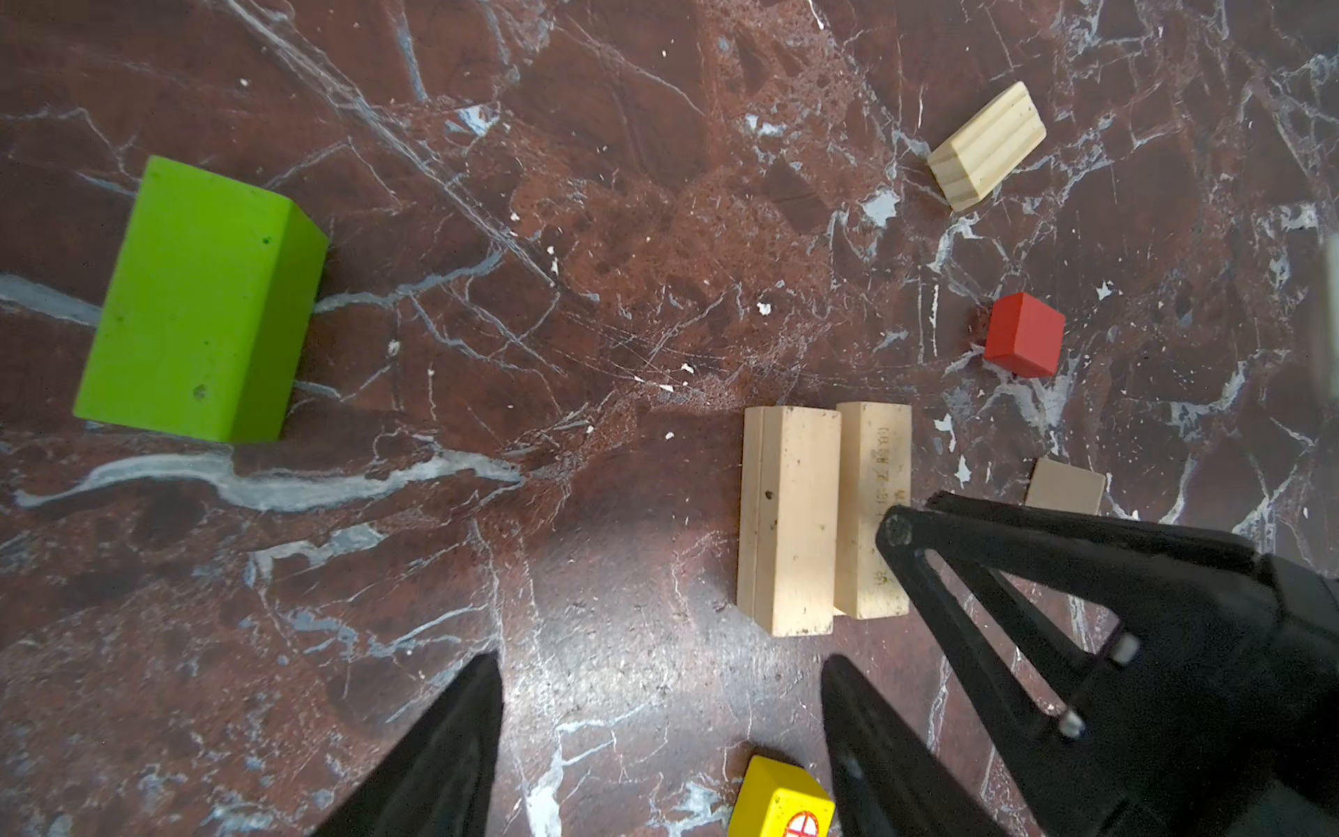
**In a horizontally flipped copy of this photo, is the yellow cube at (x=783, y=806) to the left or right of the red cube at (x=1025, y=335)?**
right

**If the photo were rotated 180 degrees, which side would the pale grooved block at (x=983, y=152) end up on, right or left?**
left

